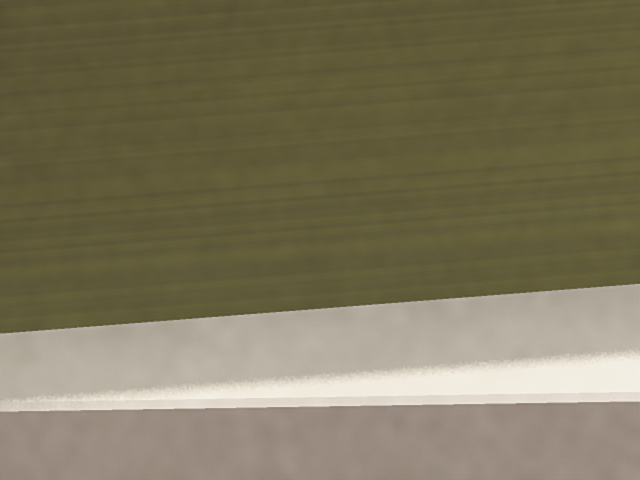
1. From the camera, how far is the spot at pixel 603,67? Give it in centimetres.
About 66.4 cm.
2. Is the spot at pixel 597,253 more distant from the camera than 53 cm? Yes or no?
Yes.
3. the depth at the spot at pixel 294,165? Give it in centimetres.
About 66.9 cm.
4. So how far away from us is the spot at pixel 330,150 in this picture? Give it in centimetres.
About 66.8 cm.
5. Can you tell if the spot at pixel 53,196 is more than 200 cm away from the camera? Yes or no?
No.
